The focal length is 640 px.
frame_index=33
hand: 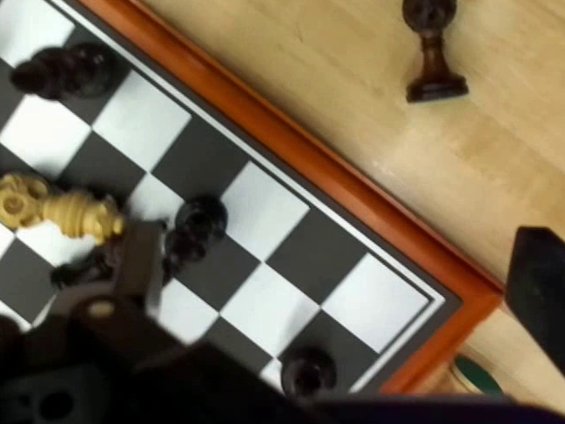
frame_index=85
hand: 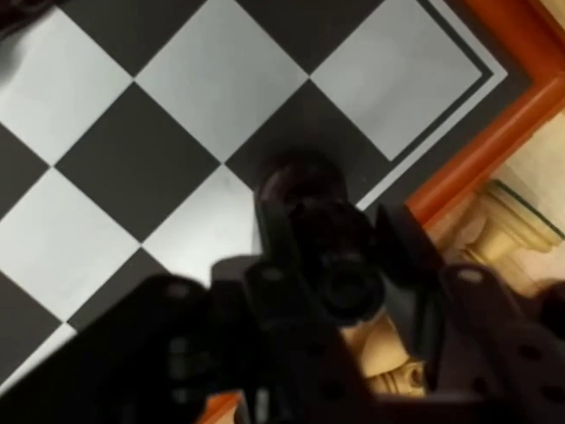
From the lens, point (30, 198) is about 20.9 cm away.
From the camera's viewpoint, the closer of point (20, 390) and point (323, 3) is point (20, 390).
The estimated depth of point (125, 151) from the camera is 20.8 cm.
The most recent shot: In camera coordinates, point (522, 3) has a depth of 21.1 cm.
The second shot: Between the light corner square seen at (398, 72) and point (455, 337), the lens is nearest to point (455, 337).
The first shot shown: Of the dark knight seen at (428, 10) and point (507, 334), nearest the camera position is the dark knight seen at (428, 10).
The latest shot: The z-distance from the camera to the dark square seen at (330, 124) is 21.2 cm.
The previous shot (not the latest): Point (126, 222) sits 34.1 cm from the camera.
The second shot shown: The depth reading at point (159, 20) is 19.6 cm.
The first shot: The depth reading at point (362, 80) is 34.2 cm.
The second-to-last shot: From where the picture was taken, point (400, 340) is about 35.5 cm away.
